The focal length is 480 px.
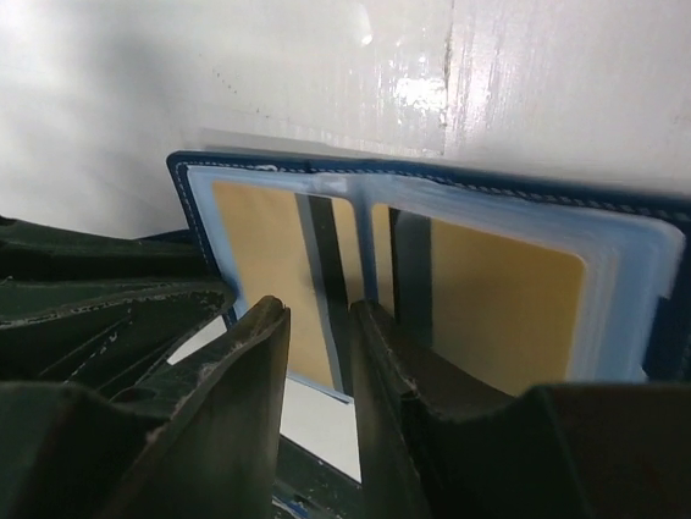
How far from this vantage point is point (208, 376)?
3.16 inches

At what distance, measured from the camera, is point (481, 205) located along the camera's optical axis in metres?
0.115

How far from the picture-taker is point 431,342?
0.147 m

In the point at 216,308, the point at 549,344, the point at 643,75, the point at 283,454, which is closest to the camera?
the point at 643,75

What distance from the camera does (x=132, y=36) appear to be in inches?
6.22

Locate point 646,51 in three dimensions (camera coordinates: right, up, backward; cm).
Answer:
(5.5, 3.8, -8.7)

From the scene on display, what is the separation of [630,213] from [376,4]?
0.237ft

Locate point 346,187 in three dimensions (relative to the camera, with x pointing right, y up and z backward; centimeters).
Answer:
(0.0, 2.0, -13.0)

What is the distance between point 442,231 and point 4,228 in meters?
0.147

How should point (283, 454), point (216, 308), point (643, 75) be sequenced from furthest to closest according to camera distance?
point (283, 454)
point (216, 308)
point (643, 75)

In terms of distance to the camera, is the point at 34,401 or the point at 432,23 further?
the point at 432,23

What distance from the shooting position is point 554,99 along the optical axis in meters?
0.099

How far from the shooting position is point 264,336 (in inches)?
4.05

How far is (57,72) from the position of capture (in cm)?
19.5

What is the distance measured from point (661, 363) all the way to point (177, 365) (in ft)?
0.352

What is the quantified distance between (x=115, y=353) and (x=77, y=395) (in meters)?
0.146

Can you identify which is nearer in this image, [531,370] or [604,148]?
[604,148]

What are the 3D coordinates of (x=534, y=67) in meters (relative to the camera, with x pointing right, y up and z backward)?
(0.039, 0.039, -0.098)

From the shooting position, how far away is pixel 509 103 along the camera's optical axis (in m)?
0.104

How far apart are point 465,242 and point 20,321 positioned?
0.129 meters

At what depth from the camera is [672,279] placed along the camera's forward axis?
10.2 centimetres

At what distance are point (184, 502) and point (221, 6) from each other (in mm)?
128
